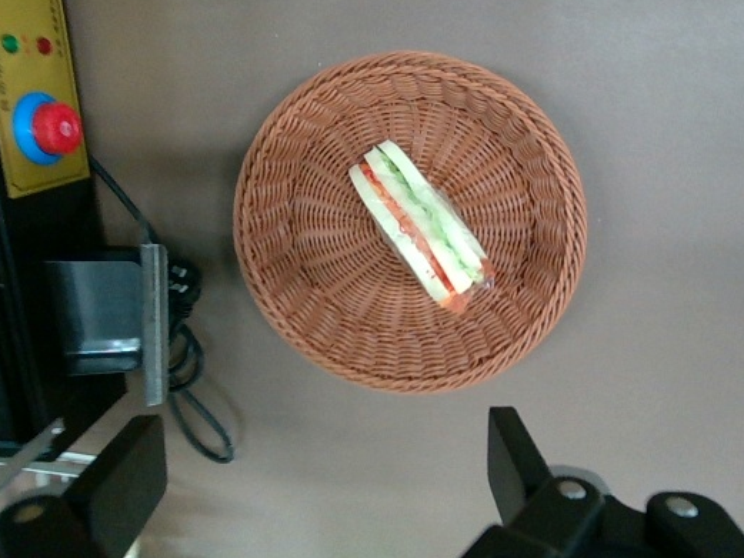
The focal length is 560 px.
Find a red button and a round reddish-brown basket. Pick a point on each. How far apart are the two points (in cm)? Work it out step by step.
Red button: at (60, 129), depth ≈ 44.1 cm
Round reddish-brown basket: at (312, 273), depth ≈ 51.8 cm
Difference in the image plane ≈ 22.4 cm
Depth difference = 51.8 - 44.1 = 7.7 cm
Straight-line distance = sqrt(difference in the image plane^2 + depth difference^2) = sqrt(22.4^2 + 7.7^2) = 23.7 cm
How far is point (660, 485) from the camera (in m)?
0.564
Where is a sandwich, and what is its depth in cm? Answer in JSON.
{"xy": [421, 227], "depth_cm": 41.1}
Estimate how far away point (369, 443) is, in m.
0.580
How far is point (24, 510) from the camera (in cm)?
9.9
